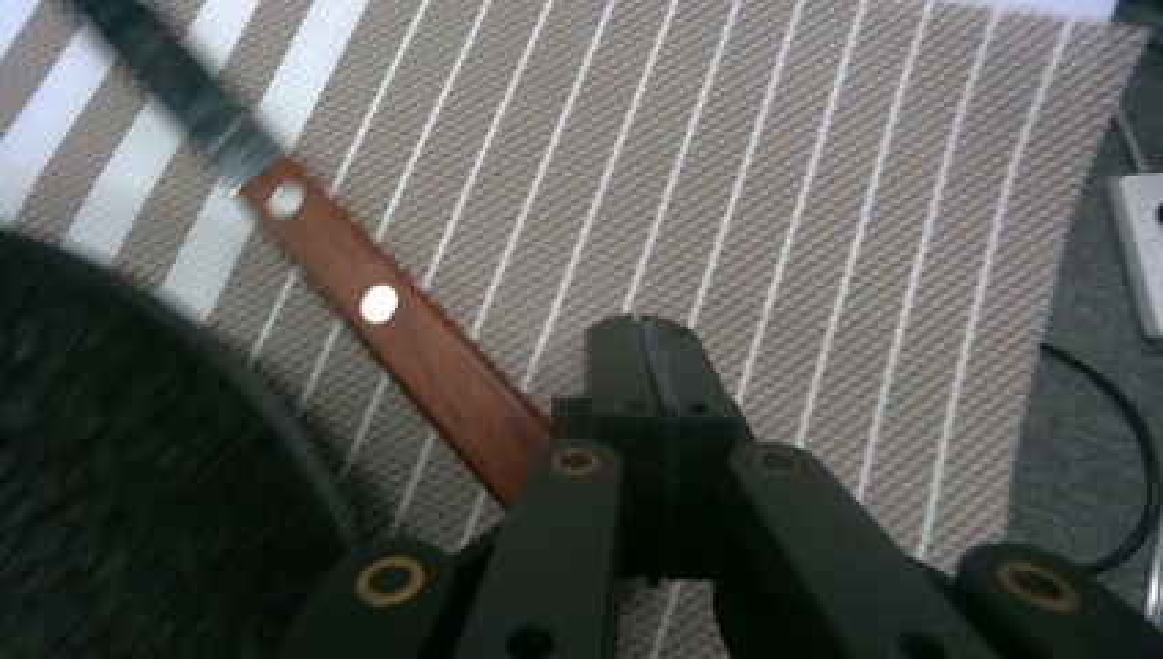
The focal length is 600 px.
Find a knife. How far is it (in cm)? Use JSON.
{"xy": [399, 341], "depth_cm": 9.1}
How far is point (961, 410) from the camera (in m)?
0.11
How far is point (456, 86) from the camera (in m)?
0.12
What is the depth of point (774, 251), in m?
0.12
